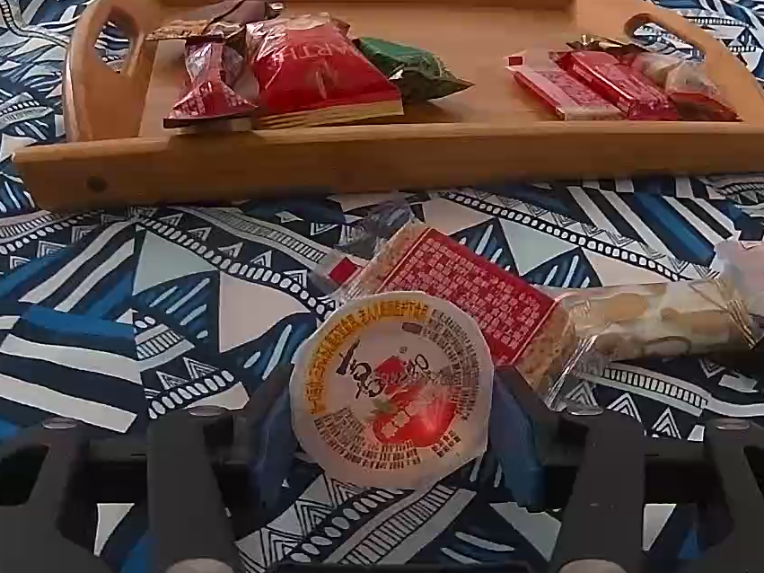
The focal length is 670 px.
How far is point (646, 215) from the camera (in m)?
0.266
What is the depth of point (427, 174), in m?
0.262
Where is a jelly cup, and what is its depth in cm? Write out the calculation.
Location: (389, 402)
Opposite edges: (386, 487), (396, 292)
Size in pixels = √((396 − 386)² + (487 − 292)²) = 195 px
Physical size ≈ 4.3 cm
Distance = focal length × physical size ÷ size in pixels = 670 × 4.3 ÷ 195 = 14.8 cm
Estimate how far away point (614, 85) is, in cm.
33.3
